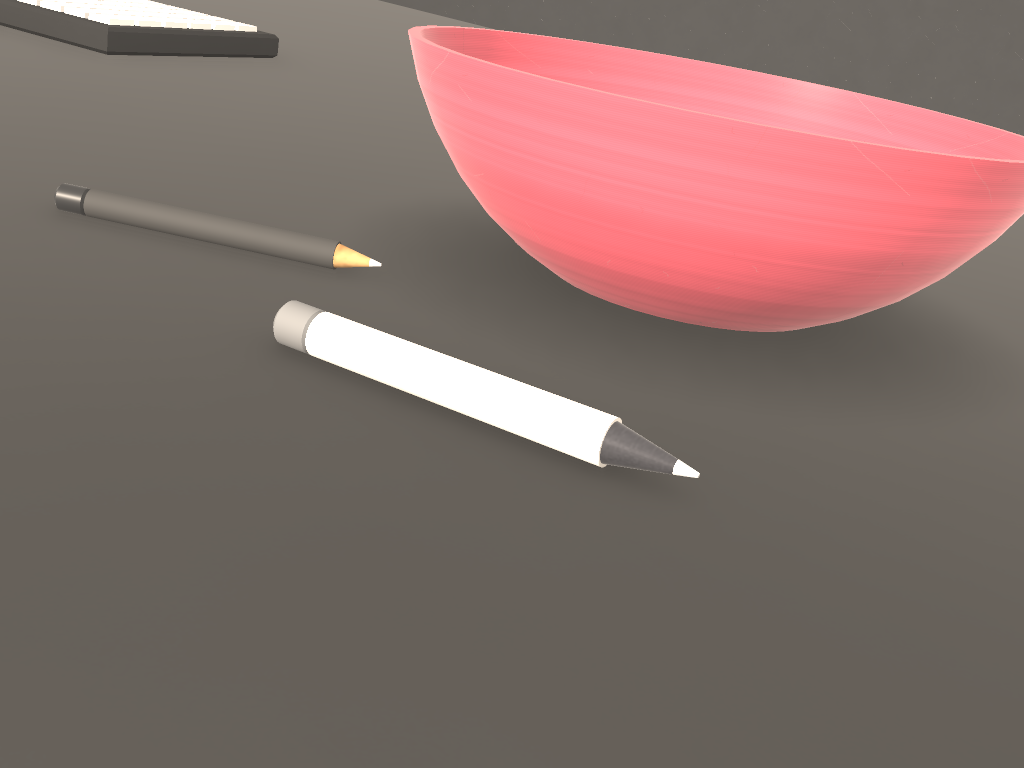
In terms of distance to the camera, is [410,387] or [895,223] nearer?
[410,387]

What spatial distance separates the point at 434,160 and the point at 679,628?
0.33 metres

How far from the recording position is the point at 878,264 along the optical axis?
26.4 centimetres

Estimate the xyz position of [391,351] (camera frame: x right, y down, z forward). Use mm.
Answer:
(-23, -6, 218)

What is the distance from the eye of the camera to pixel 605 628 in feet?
0.51

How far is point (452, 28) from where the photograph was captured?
1.137 ft

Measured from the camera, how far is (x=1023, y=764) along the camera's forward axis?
0.14 metres

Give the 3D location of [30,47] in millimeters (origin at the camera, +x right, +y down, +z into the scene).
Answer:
(-240, -168, 559)

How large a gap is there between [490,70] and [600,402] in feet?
0.27

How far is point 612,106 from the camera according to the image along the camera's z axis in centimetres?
24.1

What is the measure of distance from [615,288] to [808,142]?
7.1 cm

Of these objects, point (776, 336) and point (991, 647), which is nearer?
point (991, 647)

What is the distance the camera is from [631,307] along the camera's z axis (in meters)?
0.30

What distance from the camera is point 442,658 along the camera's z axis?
14.2cm

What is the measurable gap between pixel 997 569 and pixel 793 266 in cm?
9.2

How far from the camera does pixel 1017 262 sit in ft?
1.54

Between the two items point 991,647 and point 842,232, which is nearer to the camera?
point 991,647
